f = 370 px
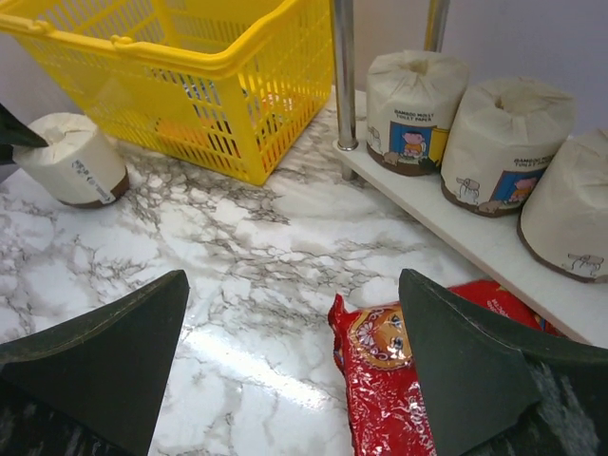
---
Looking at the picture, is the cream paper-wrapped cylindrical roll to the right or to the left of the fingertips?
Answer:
right
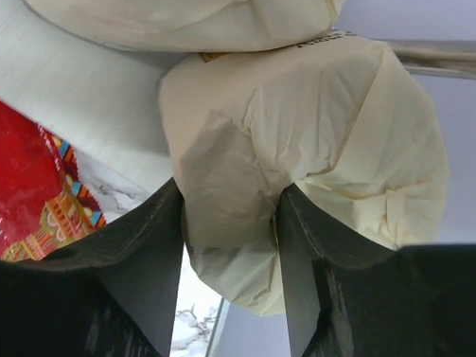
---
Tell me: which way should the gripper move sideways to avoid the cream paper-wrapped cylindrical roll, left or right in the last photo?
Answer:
left
